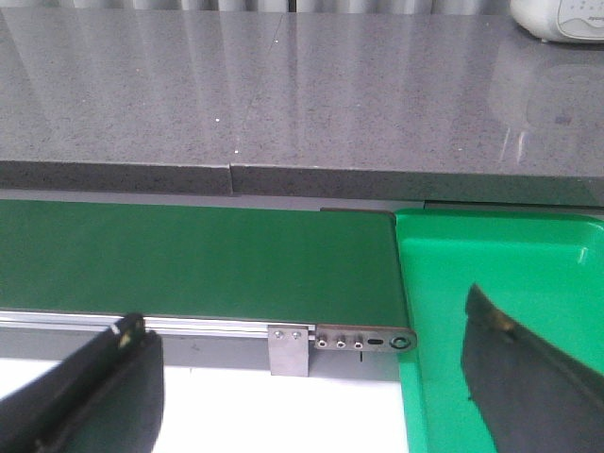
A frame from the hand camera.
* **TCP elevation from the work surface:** 8.5 inches
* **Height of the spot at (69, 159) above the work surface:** 0.7 inches
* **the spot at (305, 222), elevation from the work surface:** 0.0 inches
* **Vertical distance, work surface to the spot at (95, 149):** 0.6 inches
